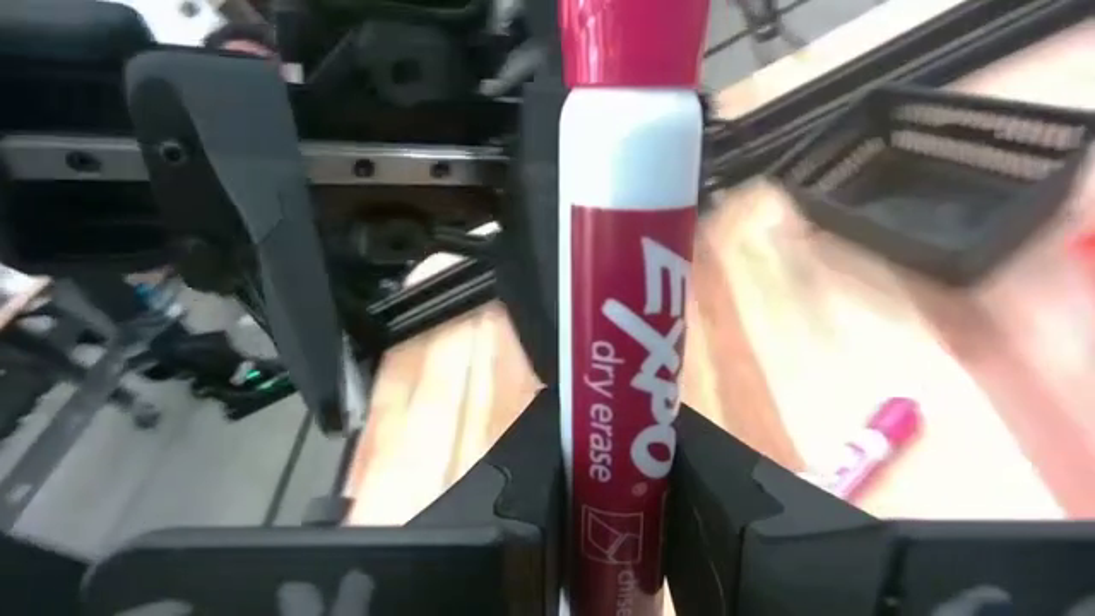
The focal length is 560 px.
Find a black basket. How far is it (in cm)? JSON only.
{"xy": [933, 177], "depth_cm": 39.3}
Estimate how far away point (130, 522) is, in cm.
264.2
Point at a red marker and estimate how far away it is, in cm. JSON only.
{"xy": [633, 40], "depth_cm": 5.7}
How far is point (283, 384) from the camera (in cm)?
73.1
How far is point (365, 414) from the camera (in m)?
0.595
